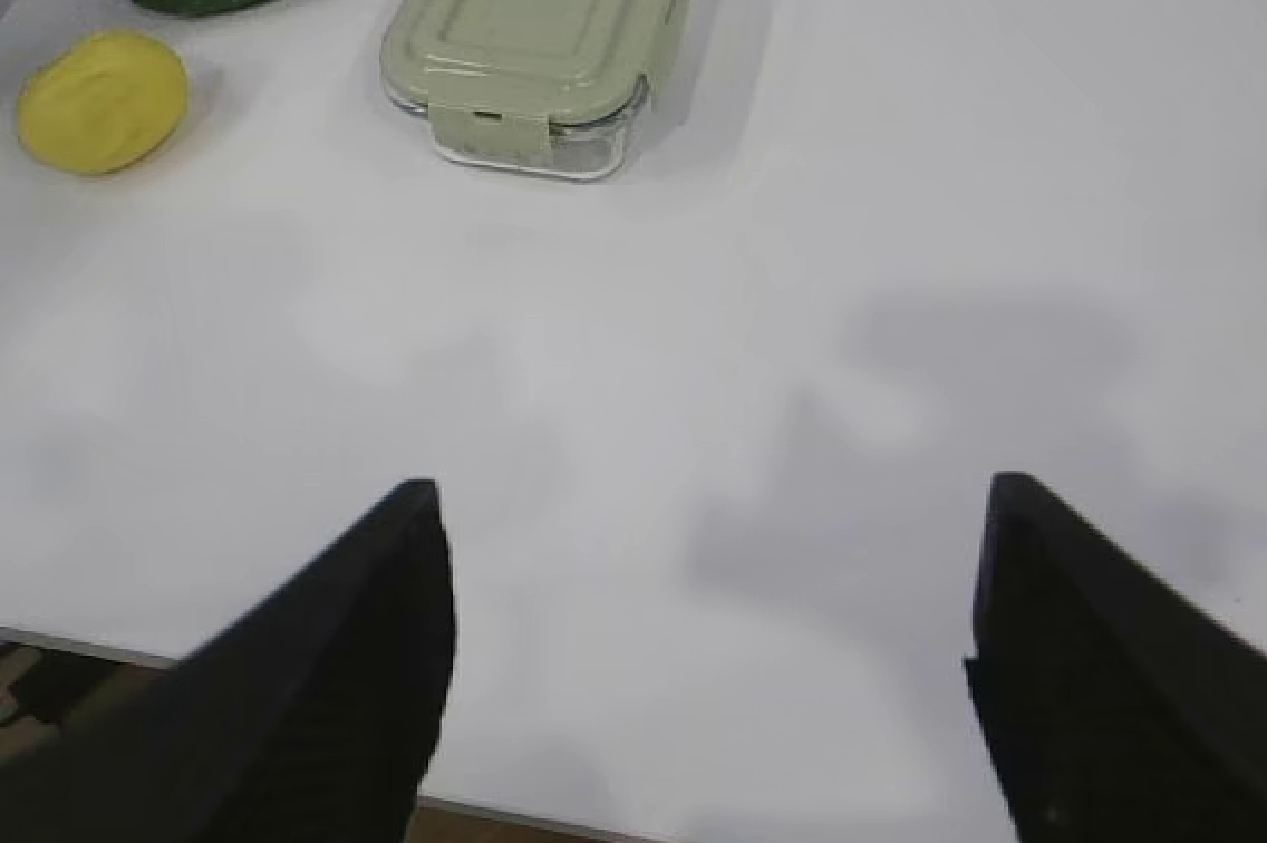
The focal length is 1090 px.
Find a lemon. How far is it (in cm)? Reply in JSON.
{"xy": [112, 97], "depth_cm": 43.2}
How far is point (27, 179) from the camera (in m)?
0.452
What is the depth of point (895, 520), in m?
0.365
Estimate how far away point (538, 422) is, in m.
0.386
